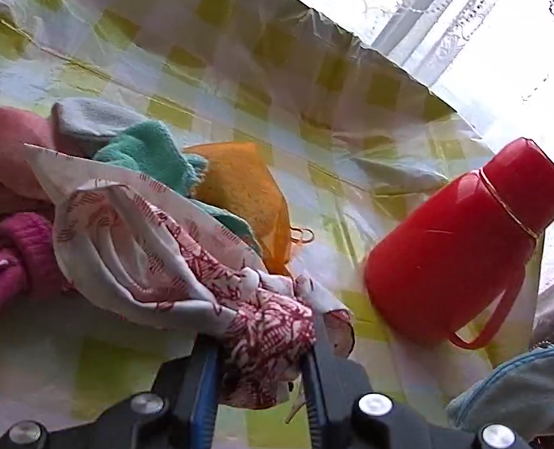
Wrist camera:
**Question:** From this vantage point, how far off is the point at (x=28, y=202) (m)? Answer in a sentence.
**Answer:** The distance from the camera to the point at (x=28, y=202) is 0.236 m.

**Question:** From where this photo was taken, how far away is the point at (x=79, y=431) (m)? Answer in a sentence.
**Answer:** In camera coordinates, the point at (x=79, y=431) has a depth of 0.071 m.

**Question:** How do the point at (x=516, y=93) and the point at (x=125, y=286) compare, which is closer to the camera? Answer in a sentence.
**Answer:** When the point at (x=516, y=93) and the point at (x=125, y=286) are compared by distance to the camera, the closer is the point at (x=125, y=286).

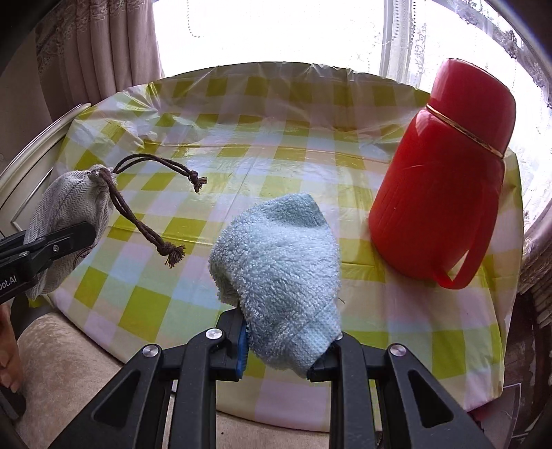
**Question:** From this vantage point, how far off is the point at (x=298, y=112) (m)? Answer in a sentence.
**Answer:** The distance from the camera to the point at (x=298, y=112) is 0.439 m.

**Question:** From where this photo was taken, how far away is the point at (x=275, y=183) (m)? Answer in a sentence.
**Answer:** In camera coordinates, the point at (x=275, y=183) has a depth of 0.314 m.

